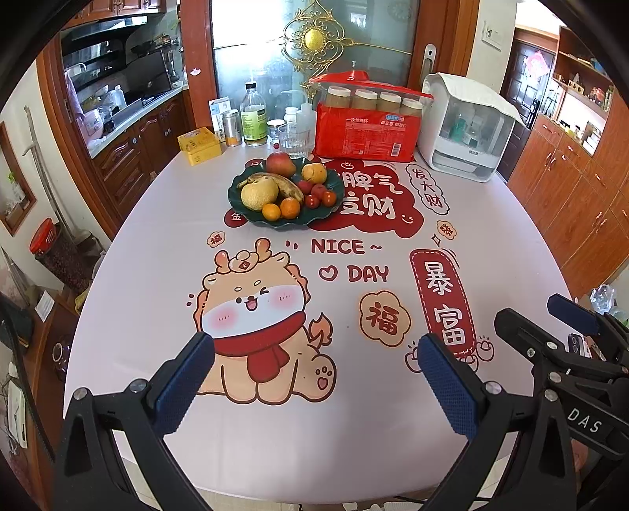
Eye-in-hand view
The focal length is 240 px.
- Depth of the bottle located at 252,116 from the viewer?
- 0.566 metres, roughly.
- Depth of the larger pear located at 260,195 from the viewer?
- 0.421 metres, roughly.
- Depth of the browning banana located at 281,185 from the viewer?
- 0.462 metres, roughly.
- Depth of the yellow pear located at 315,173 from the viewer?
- 0.477 metres, roughly.
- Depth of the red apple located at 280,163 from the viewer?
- 0.483 metres, roughly.
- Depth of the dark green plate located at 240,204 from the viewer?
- 0.447 metres, roughly.
